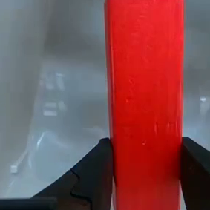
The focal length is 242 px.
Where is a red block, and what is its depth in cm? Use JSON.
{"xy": [144, 84], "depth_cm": 9.3}
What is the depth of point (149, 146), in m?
0.097
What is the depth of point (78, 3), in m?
0.135
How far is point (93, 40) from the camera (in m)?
0.142
